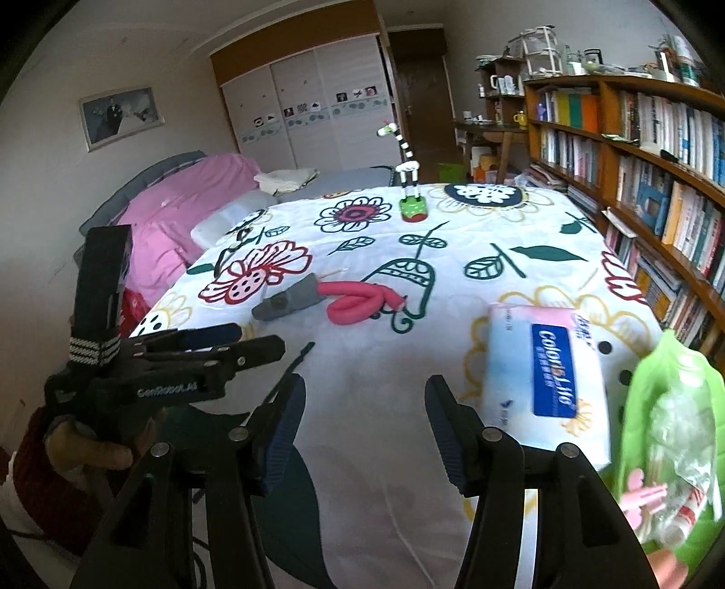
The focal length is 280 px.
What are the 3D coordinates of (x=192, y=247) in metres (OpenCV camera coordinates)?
(-0.962, -0.339, 1.338)

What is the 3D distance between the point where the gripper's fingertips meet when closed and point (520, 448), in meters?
0.078

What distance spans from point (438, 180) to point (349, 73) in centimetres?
181.9

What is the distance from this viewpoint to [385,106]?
2.821 m

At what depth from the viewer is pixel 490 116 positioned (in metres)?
1.938

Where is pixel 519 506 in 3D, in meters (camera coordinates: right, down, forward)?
(0.037, 0.047, 0.046)

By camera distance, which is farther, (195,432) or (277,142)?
(277,142)

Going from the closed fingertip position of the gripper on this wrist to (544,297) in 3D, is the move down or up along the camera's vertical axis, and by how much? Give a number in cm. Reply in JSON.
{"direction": "up", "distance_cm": 4.7}

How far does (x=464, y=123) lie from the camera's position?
1990 millimetres

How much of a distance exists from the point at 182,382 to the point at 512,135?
1.937m

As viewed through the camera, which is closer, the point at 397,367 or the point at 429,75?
the point at 397,367

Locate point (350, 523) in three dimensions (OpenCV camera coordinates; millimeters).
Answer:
(-9, 143, 145)

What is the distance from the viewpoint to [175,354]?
0.138 metres

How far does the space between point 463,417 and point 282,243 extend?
0.441 meters

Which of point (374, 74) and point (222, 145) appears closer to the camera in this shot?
point (374, 74)

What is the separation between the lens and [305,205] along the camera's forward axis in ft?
1.969

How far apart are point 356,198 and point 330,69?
341.3cm

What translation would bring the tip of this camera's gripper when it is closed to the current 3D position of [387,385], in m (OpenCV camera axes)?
(0.019, 0.028, 0.095)

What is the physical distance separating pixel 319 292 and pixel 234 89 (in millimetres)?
4269

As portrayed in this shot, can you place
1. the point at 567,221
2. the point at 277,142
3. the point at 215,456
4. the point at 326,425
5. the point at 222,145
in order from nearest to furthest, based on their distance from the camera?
the point at 215,456, the point at 326,425, the point at 567,221, the point at 222,145, the point at 277,142

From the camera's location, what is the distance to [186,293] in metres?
0.427

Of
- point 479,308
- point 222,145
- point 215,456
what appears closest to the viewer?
point 215,456

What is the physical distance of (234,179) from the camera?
1957 millimetres

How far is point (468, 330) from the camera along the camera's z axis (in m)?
0.247

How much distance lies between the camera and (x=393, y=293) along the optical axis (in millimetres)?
285

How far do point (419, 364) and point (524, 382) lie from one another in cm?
10.2

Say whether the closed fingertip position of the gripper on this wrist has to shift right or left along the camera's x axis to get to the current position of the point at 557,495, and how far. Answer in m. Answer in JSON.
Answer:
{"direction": "right", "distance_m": 0.050}
